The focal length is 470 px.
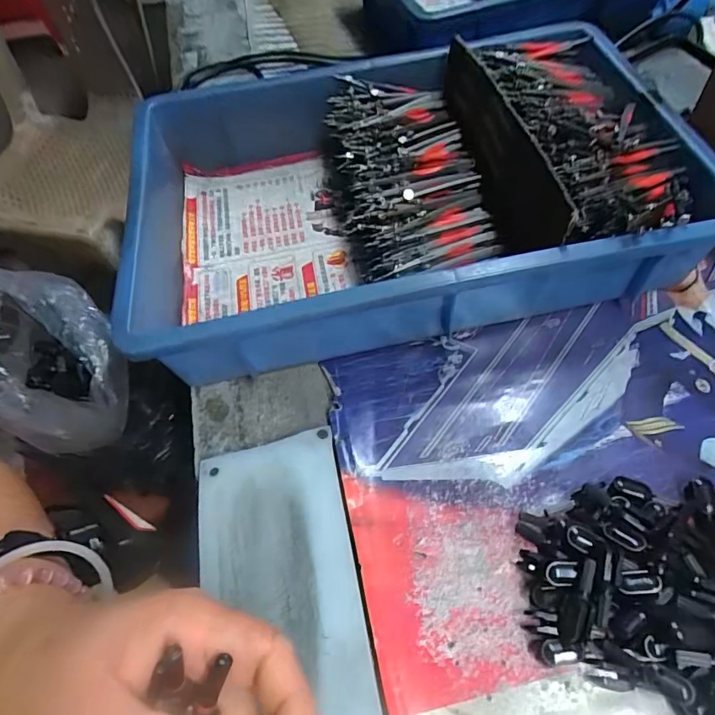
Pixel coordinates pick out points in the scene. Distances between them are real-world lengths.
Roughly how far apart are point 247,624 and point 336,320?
0.635 feet

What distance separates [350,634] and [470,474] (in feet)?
0.402

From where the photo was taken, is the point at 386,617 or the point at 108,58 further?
the point at 108,58

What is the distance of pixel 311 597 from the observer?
0.273 meters

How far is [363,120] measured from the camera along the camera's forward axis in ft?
1.408

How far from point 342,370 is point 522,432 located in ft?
0.460

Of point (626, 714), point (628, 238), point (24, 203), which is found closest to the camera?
point (626, 714)

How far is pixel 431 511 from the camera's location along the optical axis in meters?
0.299

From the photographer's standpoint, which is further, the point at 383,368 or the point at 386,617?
the point at 383,368

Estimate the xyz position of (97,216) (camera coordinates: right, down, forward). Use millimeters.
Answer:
(-473, -254, 903)

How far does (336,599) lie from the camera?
0.894 ft

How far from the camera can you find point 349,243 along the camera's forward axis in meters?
0.423

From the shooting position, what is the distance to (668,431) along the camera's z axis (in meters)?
0.309

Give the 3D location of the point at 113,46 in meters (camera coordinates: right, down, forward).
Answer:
(-0.496, -0.634, 1.031)

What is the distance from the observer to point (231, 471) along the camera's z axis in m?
0.322

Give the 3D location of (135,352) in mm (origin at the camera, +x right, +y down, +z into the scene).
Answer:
(-135, -3, 297)

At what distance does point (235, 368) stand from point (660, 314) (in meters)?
0.329

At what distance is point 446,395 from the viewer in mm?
345

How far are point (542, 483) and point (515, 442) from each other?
0.033 metres

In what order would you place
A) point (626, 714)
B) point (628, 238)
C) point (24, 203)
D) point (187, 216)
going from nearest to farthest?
point (626, 714)
point (628, 238)
point (187, 216)
point (24, 203)

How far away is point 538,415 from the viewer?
0.327m

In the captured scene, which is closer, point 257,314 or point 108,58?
point 257,314

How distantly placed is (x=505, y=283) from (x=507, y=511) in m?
0.149
